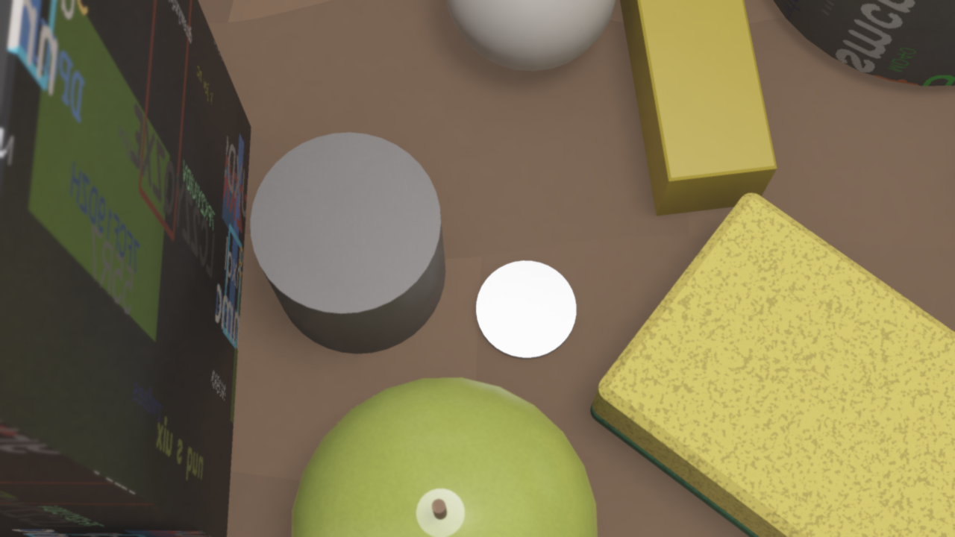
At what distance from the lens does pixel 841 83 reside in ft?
1.107

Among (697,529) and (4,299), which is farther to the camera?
(697,529)

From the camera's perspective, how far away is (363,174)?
0.961 feet

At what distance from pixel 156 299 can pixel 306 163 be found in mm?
63

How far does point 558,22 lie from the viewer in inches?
12.13

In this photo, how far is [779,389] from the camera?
28.8 cm

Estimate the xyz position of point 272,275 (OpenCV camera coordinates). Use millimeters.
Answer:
(-42, 1, 287)

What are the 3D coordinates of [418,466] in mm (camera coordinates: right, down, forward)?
(-11, 36, 257)

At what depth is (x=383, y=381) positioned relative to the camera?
1.041ft

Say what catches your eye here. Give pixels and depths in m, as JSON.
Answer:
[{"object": "cylinder", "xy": [351, 242], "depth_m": 0.289}]

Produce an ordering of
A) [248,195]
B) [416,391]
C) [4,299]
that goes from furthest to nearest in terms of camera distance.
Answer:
[248,195] > [416,391] > [4,299]

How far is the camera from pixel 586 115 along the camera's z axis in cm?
33.6

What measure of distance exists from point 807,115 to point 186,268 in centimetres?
15.6

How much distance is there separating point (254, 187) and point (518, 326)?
0.071 m

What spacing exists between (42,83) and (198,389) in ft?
0.353

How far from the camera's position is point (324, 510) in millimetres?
261

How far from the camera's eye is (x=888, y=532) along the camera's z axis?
0.280 metres

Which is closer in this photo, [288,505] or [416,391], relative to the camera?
[416,391]
